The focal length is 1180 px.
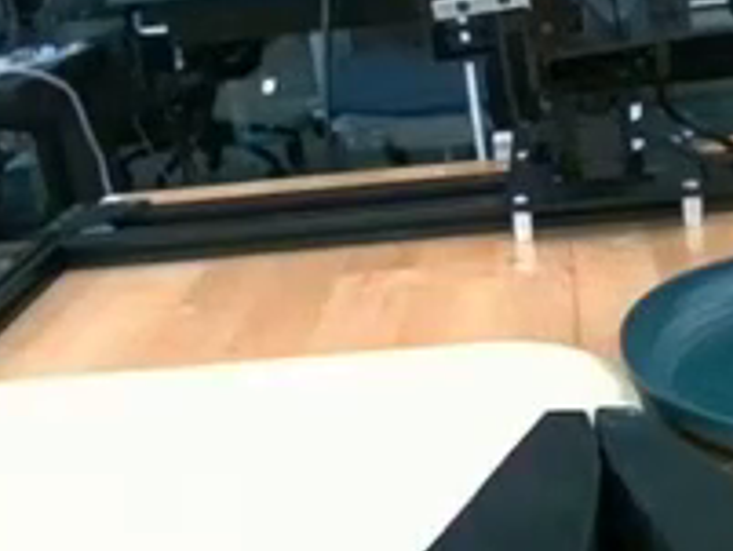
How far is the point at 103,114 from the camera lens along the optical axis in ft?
7.502

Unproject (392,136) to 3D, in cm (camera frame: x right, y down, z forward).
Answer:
(7.4, -36.5, 311.9)

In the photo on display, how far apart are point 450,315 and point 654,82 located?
213 millimetres

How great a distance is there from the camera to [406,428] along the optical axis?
529 millimetres

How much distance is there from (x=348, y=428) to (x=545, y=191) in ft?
0.944

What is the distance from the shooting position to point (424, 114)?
2982mm

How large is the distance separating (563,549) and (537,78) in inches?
26.44

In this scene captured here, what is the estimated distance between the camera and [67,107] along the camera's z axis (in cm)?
216.3

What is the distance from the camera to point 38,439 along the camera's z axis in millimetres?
573

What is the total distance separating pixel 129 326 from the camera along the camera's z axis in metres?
0.706

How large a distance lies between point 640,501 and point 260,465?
17.58 inches

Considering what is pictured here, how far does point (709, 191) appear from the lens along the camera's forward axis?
2.445ft

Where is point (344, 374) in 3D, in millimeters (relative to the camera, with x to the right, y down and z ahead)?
(-9, 46, 557)

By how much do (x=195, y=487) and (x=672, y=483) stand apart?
443 millimetres

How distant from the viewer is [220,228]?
2.719 ft

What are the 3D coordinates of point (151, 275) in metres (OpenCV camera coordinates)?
(-0.138, 0.000, 0.788)

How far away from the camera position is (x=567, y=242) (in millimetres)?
735
